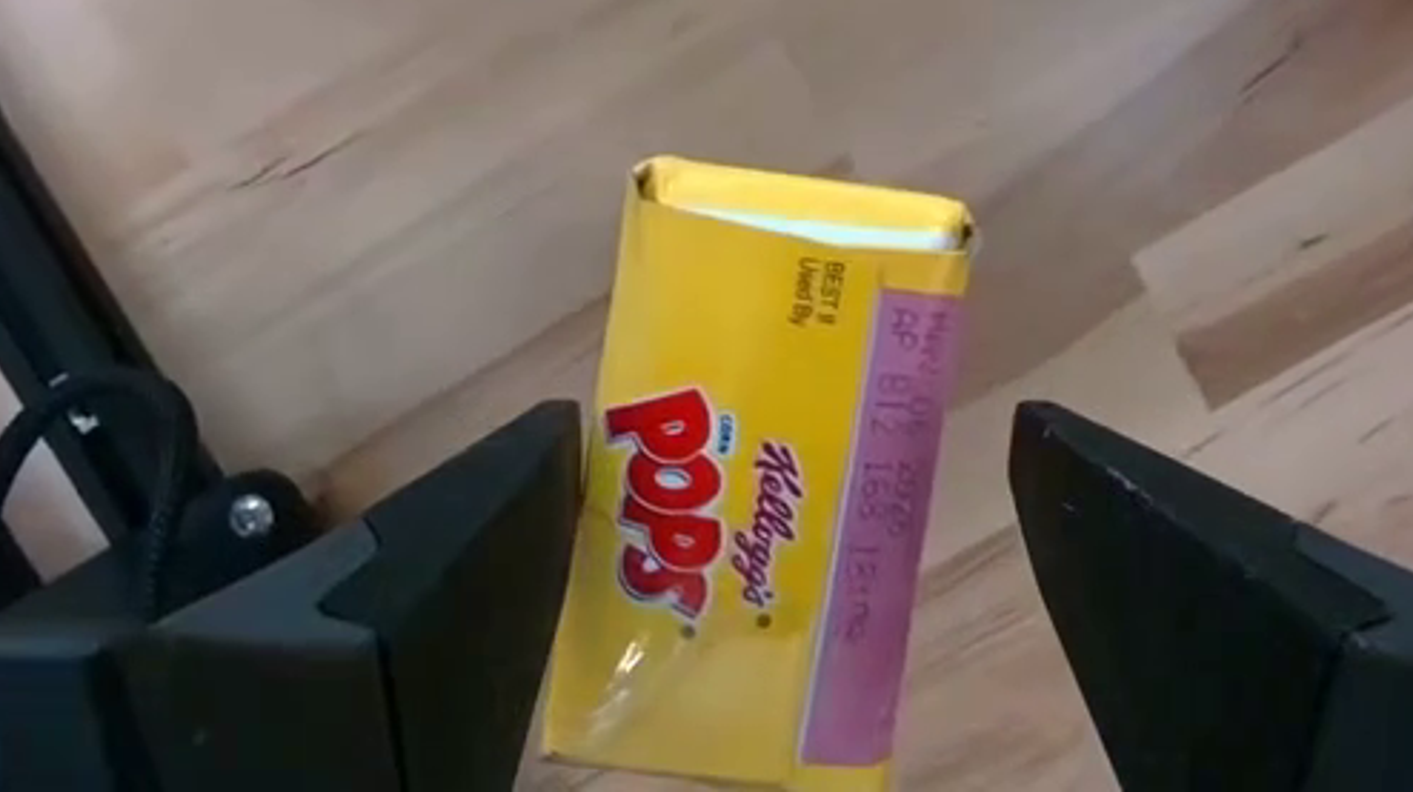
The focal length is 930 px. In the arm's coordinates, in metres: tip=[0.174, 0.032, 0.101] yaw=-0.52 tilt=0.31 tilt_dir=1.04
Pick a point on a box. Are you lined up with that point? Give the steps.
Box: at (762, 510)
Spot straight below the gripper: (810, 446)
Error right in the image ≈ -0.006 m
Error up in the image ≈ -0.004 m
Image right, in the arm's axes = (cos(yaw), sin(yaw)) = (cos(-0.52), sin(-0.52)) = (0.868, -0.497)
Image up, in the arm's axes = (-sin(yaw), cos(yaw)) = (0.497, 0.868)
Move = error right × image right + error up × image up = -0.006 × (0.868, -0.497) + (-0.004) × (0.497, 0.868) = (-0.007, 0.000) m
Target = tip + move = (0.174, 0.032) + (-0.007, 0.000) = (0.167, 0.032) m
Distance to move = √((-0.007)² + 0.000²) = 0.007 m
Lined up (within 0.02 m)? 0.007 < 0.02, so yes
